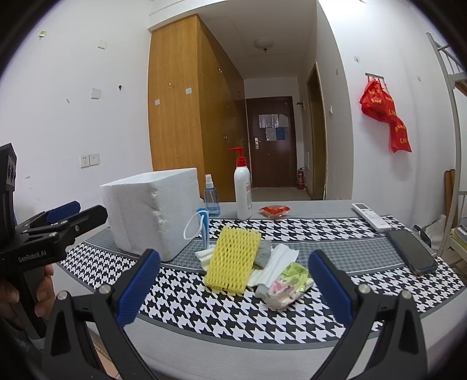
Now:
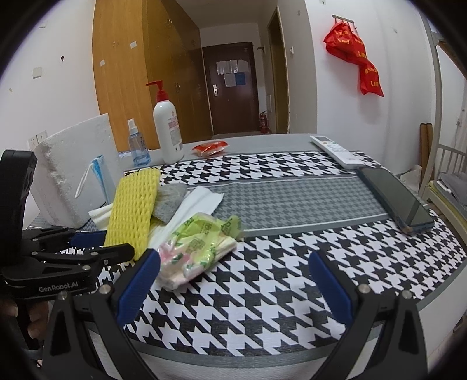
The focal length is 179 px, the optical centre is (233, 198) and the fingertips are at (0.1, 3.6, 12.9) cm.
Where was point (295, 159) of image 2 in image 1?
[341, 225]
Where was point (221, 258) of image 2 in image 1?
[305, 290]
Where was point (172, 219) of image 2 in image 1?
[269, 265]
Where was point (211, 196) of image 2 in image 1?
[290, 251]
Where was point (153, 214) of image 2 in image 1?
[254, 261]
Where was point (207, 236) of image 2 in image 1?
[300, 276]
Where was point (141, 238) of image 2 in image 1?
[245, 277]
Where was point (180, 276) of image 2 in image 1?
[288, 299]
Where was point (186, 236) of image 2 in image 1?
[288, 276]
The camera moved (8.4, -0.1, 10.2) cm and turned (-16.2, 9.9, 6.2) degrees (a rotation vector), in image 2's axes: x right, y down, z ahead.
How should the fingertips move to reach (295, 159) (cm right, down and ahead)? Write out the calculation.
Same point in image 1: (341, 225)
Lens distortion: too large to triangulate
Depth by eye ≈ 33.4 cm
Right of the camera ≈ 12.2 cm
Down from the camera ≈ -7.8 cm
Offset = (right, down, depth) − fingertips = (12.2, -7.8, 33.4) − (0.1, 3.6, 12.9) = (12.1, -11.4, 20.5) cm
If I closed now, would that point be between the fingertips? no
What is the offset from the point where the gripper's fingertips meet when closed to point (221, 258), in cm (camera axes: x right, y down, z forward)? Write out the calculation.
Same point in image 1: (305, 290)
Lens distortion: too large to triangulate
Depth by eye ≈ 16.1 cm
Right of the camera = (x − centre x) × depth / focal length = (221 − 233) × 16.1 / 179 = -1.1 cm
Down from the camera = (y − centre y) × depth / focal length = (258 − 198) × 16.1 / 179 = 5.4 cm
Offset = (right, down, depth) − fingertips = (-1.1, 5.4, 16.1) − (0.1, 3.6, 12.9) = (-1.2, 1.8, 3.2) cm
If I closed now, would that point be between the fingertips? no
